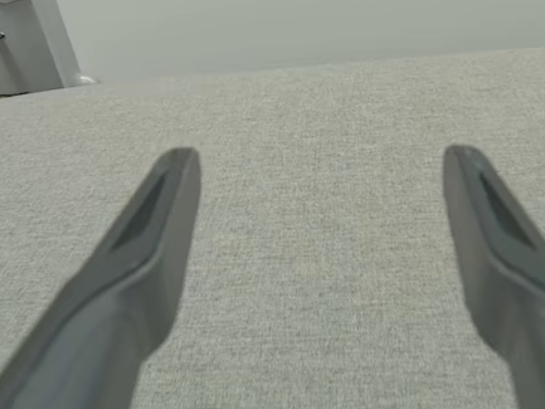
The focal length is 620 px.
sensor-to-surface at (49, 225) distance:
31.4 cm
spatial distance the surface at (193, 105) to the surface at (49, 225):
12.5 cm
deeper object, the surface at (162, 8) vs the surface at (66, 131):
the surface at (162, 8)
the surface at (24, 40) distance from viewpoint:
156.2 cm
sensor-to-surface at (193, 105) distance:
39.4 cm
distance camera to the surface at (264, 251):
27.2 cm
